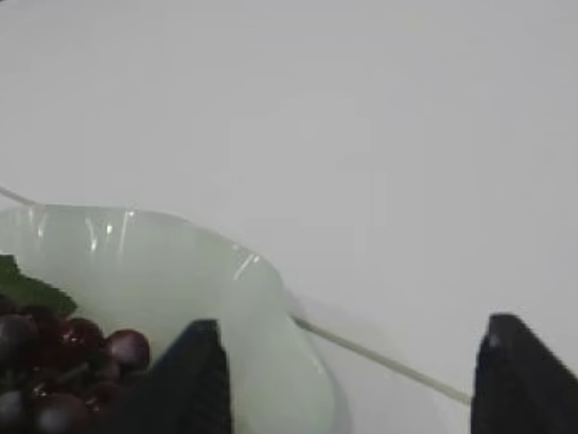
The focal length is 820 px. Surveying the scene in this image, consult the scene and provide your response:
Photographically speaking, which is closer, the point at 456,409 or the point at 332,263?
the point at 456,409

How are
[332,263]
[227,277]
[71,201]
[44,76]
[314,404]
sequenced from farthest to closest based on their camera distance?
[44,76] > [71,201] > [332,263] > [227,277] > [314,404]

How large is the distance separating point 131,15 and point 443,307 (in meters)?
0.403

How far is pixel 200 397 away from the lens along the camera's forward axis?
0.321 ft

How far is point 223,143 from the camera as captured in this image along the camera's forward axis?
1.696 feet

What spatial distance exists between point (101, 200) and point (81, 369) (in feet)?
0.562

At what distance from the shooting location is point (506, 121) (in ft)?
1.678

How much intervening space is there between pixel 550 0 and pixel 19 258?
18.13 inches

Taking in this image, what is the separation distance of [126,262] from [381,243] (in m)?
0.129

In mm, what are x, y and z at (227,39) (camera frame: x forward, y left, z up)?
(629, 47, 136)

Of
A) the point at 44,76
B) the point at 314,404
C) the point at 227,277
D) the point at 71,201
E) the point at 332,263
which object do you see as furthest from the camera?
the point at 44,76

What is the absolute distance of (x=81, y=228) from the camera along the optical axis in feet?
1.309

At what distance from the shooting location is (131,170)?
50.1 centimetres

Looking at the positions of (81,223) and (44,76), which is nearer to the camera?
(81,223)

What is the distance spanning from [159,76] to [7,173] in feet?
0.441

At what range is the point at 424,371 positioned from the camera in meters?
0.362

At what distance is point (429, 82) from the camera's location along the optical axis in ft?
1.822

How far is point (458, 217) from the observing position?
0.442 m

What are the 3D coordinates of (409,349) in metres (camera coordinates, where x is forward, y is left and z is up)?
(0.373, -0.055, -0.060)

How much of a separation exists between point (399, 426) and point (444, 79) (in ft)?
0.948

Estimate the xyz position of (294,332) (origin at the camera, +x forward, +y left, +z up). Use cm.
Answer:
(34.6, -0.2, -4.8)

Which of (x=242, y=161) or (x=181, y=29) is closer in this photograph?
(x=242, y=161)

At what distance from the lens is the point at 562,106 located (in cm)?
52.0
